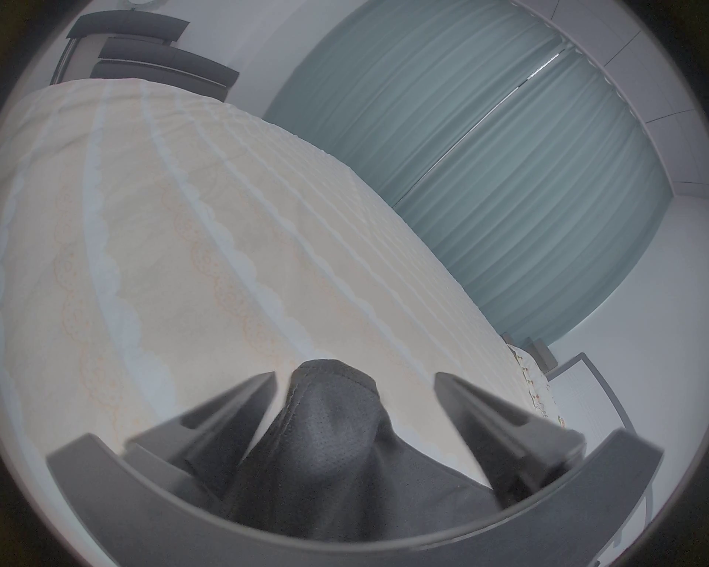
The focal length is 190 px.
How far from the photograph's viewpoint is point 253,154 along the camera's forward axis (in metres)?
0.240

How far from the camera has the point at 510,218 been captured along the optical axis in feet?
3.364

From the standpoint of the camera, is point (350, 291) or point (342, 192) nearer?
point (350, 291)

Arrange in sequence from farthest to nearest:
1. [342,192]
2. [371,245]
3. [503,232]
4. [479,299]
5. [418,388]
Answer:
[479,299], [503,232], [342,192], [371,245], [418,388]

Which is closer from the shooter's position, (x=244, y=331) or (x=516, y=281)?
(x=244, y=331)

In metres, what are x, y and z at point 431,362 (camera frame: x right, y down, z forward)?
(0.090, 0.092, 0.202)

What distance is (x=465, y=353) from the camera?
1.030 ft

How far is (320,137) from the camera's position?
1.331 m

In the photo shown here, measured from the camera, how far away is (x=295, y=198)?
23.6cm

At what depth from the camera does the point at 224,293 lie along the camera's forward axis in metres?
0.096

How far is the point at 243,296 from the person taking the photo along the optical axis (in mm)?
103

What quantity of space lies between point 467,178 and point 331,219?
4.164 feet

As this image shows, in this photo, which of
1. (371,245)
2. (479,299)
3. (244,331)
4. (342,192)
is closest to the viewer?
(244,331)

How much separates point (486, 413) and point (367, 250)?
0.851 ft

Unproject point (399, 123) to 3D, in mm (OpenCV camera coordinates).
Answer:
(326, -1138, 1097)

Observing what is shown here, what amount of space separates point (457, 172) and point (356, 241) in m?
1.250

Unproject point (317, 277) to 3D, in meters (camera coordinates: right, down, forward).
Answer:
(-0.031, -0.005, 0.162)

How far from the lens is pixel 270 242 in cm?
15.0

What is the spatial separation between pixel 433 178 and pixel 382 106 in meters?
0.681

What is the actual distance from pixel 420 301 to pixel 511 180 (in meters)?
1.338

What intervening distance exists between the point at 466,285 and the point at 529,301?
53.8cm

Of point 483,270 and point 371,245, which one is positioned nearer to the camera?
point 371,245

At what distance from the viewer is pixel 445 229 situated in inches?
48.07
